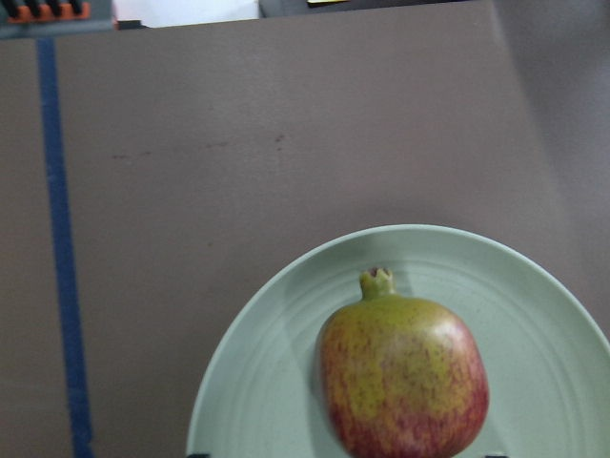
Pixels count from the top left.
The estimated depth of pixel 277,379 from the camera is 9.0 inches.
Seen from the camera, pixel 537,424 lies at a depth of 9.5 inches.
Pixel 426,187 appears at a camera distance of 10.6 inches.
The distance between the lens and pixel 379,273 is 8.4 inches.
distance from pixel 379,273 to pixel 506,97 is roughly 6.5 inches
